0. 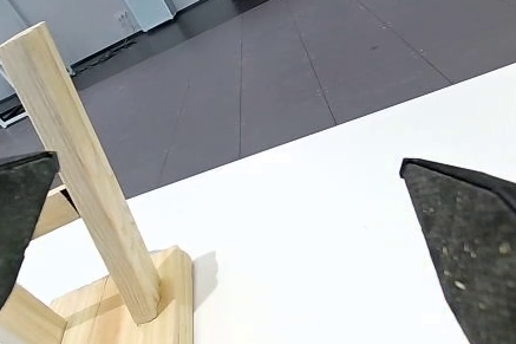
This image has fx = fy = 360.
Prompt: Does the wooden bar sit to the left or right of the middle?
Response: left

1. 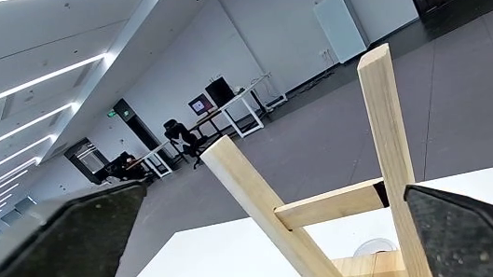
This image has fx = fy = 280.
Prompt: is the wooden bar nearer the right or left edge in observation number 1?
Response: right

